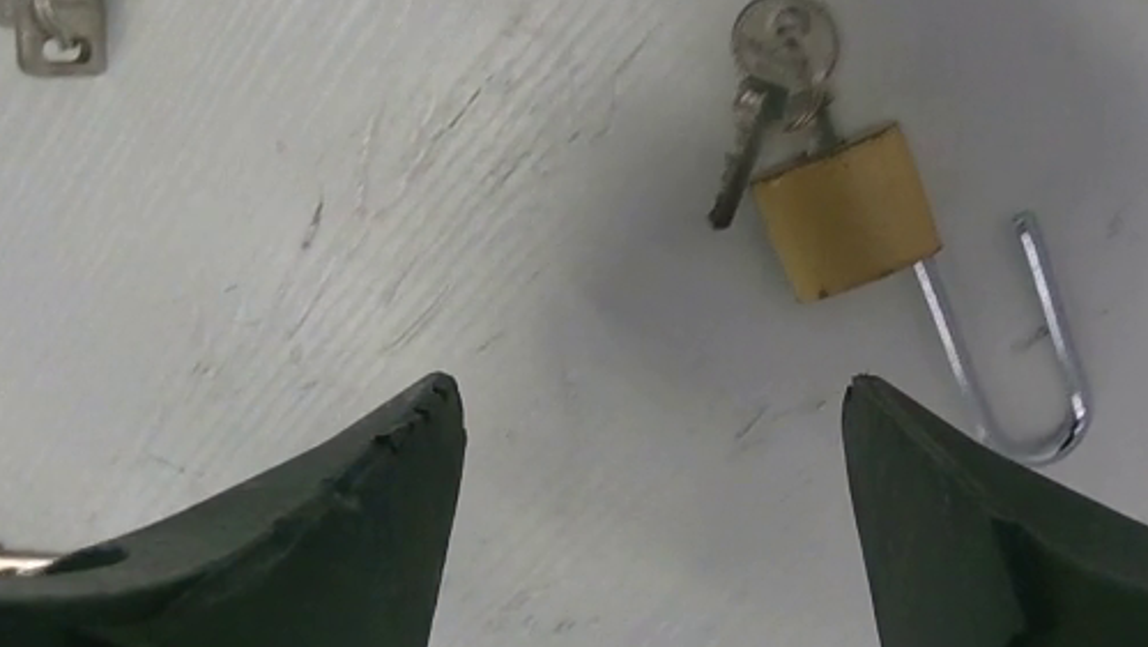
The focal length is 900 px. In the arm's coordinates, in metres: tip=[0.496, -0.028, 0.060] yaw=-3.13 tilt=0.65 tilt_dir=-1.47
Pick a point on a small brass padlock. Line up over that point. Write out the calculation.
Small brass padlock: at (847, 210)
Where the gripper would land: (668, 329)
Error right in the image ≈ 0.034 m
Error up in the image ≈ 0.028 m
Image right, in the arm's axes = (cos(yaw), sin(yaw)) = (cos(-3.13), sin(-3.13)) = (-1.000, -0.012)
Image up, in the arm's axes = (-sin(yaw), cos(yaw)) = (0.012, -1.000)
Move = error right × image right + error up × image up = 0.034 × (-1.000, -0.012) + 0.028 × (0.012, -1.000) = (-0.034, -0.028) m
Goal = tip + move = (0.496, -0.028) + (-0.034, -0.028) = (0.462, -0.056) m
Length of the move = √((-0.034)² + (-0.028)²) = 0.044 m
Lined up before moving (within 0.02 m)? 0.044 ≥ 0.02, so no
